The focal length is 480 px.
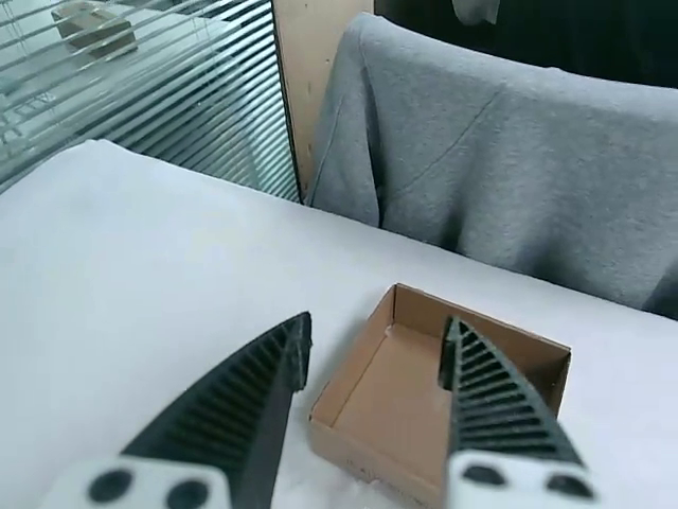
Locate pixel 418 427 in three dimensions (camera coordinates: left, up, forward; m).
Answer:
(-0.058, -0.149, 0.412)

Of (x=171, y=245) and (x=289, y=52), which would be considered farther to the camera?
(x=289, y=52)

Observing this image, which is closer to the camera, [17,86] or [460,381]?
[460,381]

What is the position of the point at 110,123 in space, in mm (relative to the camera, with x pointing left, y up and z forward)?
(406, 221, 809)

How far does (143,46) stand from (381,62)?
54.0 cm

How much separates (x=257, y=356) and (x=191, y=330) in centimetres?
39.1

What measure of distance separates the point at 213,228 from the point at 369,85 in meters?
0.251

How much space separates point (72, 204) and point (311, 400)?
43.0 cm

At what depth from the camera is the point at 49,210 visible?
612 millimetres

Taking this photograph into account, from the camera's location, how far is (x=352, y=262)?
550 millimetres

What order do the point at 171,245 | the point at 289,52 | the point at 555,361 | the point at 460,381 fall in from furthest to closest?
the point at 289,52 > the point at 171,245 > the point at 555,361 > the point at 460,381

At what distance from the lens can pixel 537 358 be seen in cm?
42.1

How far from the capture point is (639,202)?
0.418m

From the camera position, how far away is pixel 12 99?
2.157 feet

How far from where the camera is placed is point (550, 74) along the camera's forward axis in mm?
421

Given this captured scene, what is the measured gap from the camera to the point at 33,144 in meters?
0.703

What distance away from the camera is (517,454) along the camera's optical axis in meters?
0.080

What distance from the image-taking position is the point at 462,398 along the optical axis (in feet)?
0.314

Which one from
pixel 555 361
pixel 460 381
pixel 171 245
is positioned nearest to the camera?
pixel 460 381

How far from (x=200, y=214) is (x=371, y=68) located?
276 mm

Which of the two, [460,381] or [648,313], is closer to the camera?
[460,381]

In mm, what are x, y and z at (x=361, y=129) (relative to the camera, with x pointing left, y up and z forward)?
(-12, 144, 552)

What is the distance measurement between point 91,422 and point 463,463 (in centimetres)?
42.1
